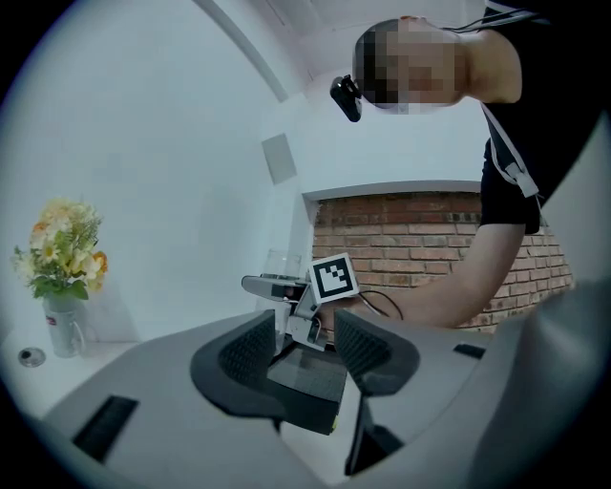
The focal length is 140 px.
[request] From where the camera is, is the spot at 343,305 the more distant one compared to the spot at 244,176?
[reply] no
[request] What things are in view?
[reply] There are gripper jaws, a black-and-white square marker, a person, a brick wall, white walls and yellow flowers in a vase.
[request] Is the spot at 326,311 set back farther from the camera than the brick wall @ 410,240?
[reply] no
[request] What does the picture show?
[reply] A fisheye view, turned on its side or distorted, shows a gripper in a white room with a person in a black top, a brick wall and a vase of flowers.
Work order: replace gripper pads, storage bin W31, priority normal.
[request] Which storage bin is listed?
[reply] The storage bin listed is W31.
